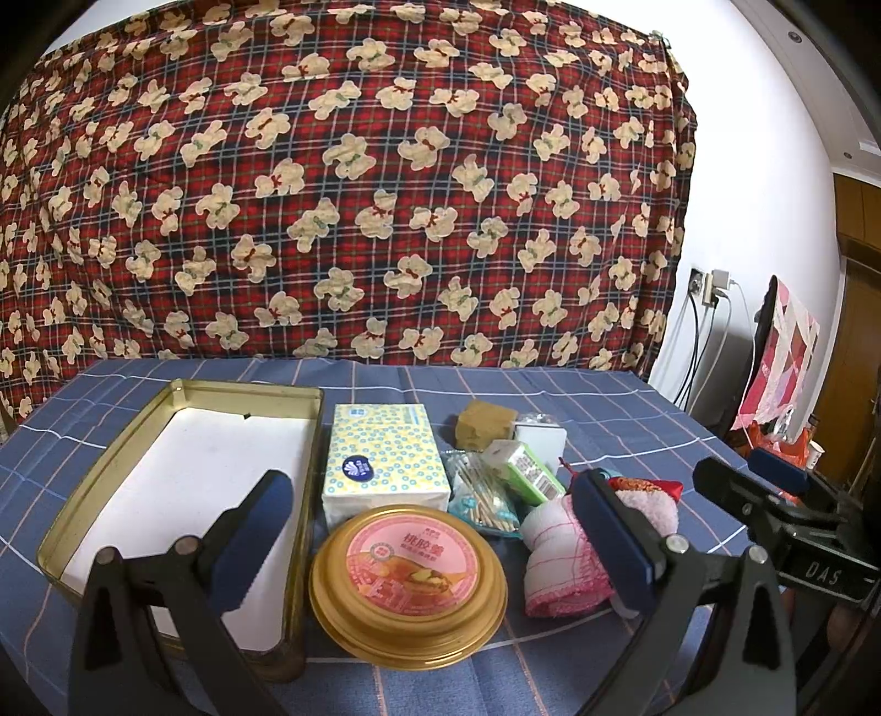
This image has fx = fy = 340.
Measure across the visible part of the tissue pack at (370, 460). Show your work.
Physical size: about 9.2 cm
Opposite edges: (325, 467), (438, 450)
Apparent size = sqrt((438 - 325)^2 + (467 - 450)^2) = 114 px
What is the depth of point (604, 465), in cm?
36.1
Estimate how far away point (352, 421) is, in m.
0.297
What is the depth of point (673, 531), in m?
0.184
